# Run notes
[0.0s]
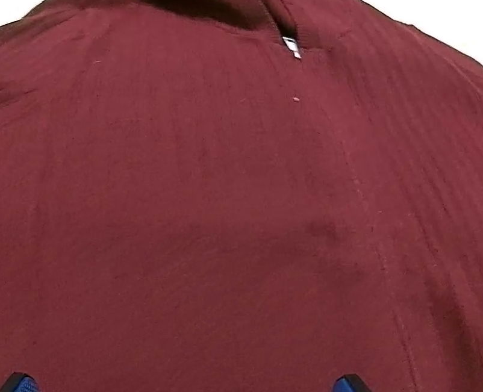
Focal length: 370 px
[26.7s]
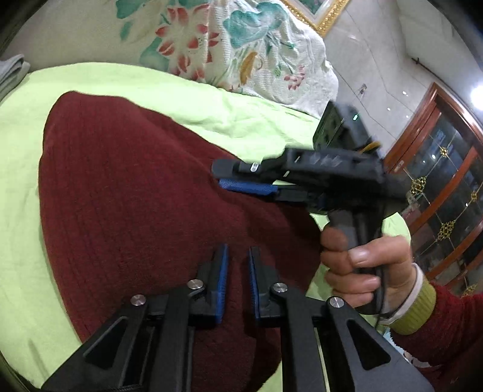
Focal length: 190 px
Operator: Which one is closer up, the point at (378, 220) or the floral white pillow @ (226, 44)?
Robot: The point at (378, 220).
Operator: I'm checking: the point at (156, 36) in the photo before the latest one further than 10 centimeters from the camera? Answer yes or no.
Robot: Yes.
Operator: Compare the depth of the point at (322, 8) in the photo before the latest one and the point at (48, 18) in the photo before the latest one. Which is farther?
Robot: The point at (322, 8) in the photo before the latest one.
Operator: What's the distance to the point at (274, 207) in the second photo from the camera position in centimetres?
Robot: 17.0 centimeters.
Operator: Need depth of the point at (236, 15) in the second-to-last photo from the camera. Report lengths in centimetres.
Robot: 30.0 centimeters.
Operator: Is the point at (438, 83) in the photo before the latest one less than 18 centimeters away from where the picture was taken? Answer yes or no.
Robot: No.
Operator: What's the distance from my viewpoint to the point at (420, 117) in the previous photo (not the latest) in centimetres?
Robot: 28.0 centimeters.
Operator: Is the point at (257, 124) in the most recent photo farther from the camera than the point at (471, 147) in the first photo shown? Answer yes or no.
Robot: Yes.
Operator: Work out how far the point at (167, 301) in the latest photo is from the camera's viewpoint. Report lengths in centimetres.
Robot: 6.7 centimeters.
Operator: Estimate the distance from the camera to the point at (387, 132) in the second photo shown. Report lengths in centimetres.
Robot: 139.1 centimeters.
